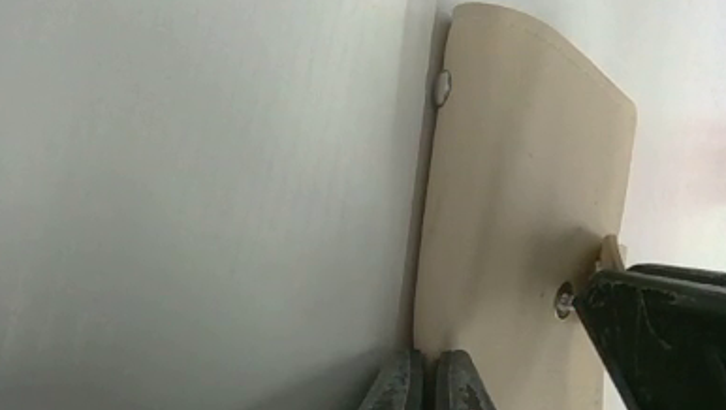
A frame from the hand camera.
### How far does point (301, 17) lie from the point of view of this shot in inches? Tell me briefly.
Looks like 4.9 in.

### the camera and point (181, 362) less than 3 in apart?
No.

### Find the distance between point (198, 375) and the camera. (Unit: inches) Tell me briefly.
Roughly 4.3 in from the viewpoint.

### please estimate depth for point (108, 286)
(Unit: inches) Tell me briefly.
Close to 3.8 in.

### Quick one: depth of point (358, 175) in inches? Tell me briefly.
Estimated at 5.4 in.

